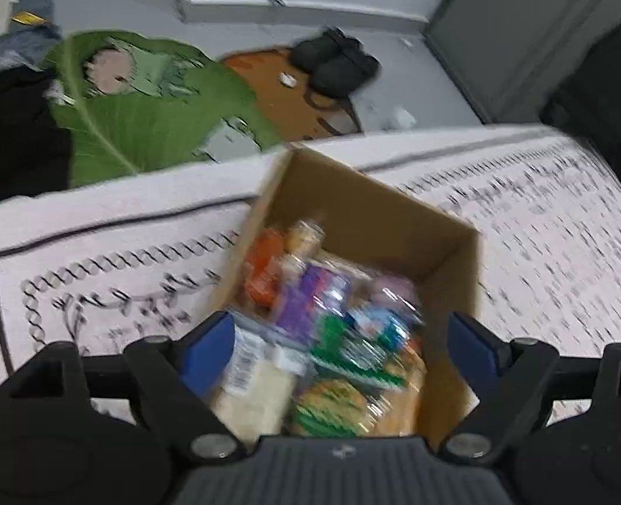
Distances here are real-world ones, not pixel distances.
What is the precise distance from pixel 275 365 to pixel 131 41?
1.112 meters

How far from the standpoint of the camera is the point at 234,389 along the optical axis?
22.8 centimetres

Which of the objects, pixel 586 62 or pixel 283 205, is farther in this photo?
pixel 586 62

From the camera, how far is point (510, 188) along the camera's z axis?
46.6 centimetres

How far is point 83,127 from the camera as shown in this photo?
0.855m

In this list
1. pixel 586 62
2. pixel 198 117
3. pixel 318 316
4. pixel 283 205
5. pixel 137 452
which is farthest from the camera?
pixel 198 117

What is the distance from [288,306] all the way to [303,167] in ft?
0.319

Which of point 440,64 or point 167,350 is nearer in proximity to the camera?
point 167,350

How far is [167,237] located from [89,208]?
0.225ft

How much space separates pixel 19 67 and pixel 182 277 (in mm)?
824

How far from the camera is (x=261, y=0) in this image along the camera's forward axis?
3.813 feet

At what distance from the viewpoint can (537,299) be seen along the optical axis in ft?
1.321

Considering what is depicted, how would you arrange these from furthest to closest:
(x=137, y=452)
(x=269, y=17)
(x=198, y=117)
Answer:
1. (x=269, y=17)
2. (x=198, y=117)
3. (x=137, y=452)

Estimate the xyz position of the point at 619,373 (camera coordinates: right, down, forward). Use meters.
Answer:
(0.065, 0.028, 0.074)

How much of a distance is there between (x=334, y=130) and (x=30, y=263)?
91.6cm

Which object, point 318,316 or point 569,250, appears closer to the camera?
point 318,316

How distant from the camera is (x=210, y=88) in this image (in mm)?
1026

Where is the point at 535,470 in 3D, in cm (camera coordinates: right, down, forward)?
(3.2, 3.3, 5.2)

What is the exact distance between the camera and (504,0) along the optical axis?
3.753 ft

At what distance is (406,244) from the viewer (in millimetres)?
332

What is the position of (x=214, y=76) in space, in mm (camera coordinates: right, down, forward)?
(-257, -450, 1050)

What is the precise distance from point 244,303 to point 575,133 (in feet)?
1.920

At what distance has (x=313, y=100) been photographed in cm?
112.0
